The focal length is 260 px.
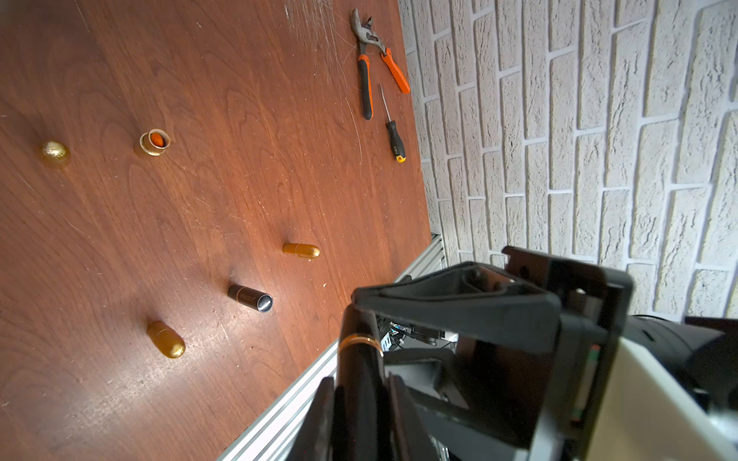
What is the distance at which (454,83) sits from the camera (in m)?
0.639

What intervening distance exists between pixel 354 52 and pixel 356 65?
0.021m

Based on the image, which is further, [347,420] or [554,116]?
[554,116]

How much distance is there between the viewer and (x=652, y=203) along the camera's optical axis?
500 millimetres

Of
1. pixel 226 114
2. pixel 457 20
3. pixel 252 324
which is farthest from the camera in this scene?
pixel 457 20

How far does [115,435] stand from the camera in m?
0.261

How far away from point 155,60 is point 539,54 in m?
0.652

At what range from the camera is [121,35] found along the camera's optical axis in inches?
10.00

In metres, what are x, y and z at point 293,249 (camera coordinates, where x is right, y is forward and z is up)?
(-0.104, 0.387, -0.018)

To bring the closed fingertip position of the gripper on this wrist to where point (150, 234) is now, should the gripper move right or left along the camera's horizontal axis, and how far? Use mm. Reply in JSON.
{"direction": "left", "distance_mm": 228}

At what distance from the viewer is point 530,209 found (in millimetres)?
637

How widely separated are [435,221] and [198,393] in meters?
0.697

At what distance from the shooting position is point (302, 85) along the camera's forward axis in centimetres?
41.2

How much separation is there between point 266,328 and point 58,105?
12.13 inches

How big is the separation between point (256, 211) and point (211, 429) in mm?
269

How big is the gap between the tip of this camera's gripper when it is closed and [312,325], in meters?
0.373

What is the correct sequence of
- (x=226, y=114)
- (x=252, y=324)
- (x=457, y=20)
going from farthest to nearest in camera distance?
(x=457, y=20) → (x=252, y=324) → (x=226, y=114)

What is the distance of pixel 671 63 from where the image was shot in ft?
1.401

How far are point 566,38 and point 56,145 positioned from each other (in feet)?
2.449

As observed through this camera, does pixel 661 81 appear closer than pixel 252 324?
No

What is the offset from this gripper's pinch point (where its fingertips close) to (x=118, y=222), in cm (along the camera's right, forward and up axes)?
(-24.4, 16.2, 6.5)

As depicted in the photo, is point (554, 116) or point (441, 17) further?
point (441, 17)

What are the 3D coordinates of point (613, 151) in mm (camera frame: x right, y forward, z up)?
(491, 507, 159)

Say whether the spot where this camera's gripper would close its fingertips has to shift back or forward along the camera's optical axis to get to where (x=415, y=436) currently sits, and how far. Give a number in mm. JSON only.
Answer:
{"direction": "back", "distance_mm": 33}

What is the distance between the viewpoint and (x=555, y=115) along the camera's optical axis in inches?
21.35

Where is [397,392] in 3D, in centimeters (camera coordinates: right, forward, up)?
(1.0, 7.8, -4.4)

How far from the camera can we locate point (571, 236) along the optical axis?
23.79 inches
